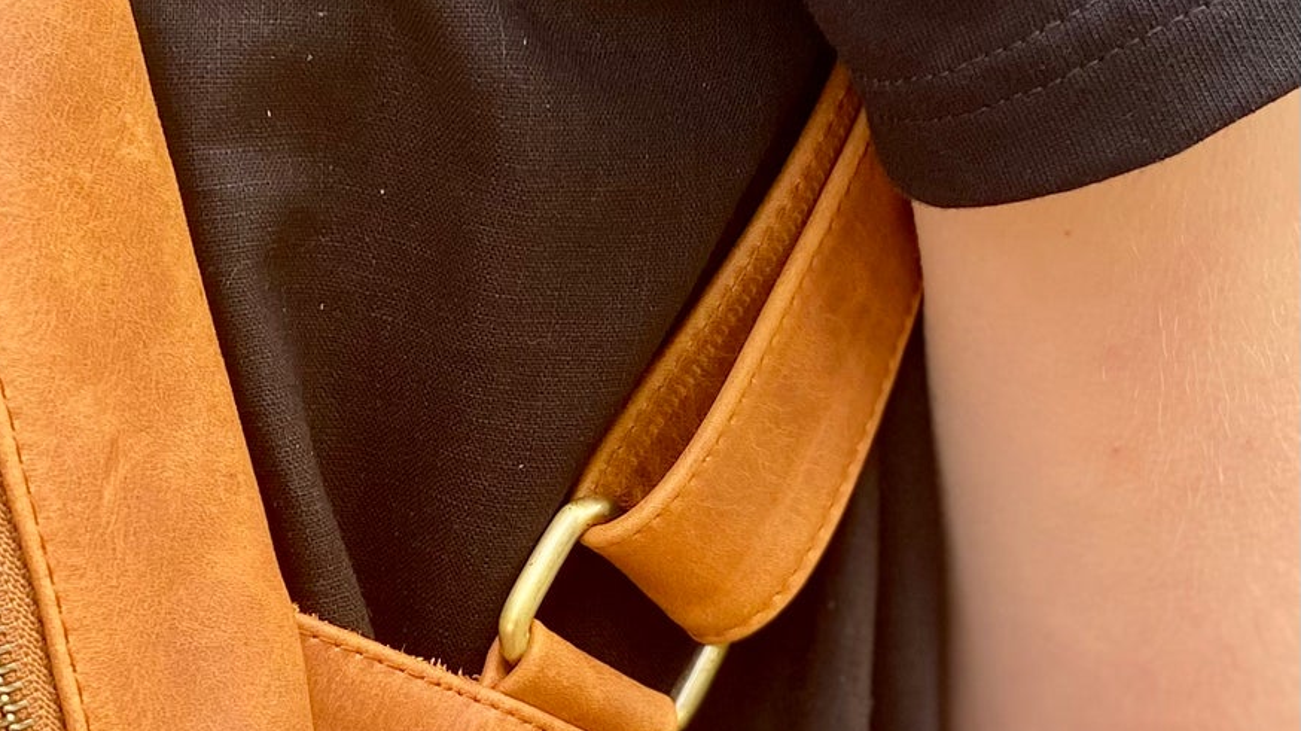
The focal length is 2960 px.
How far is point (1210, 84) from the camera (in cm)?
40.3
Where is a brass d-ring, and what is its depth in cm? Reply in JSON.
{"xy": [552, 569], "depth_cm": 47.7}
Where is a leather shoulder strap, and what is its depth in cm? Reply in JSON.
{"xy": [746, 413], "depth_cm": 47.4}
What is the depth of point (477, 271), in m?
0.467
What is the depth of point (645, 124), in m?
0.458
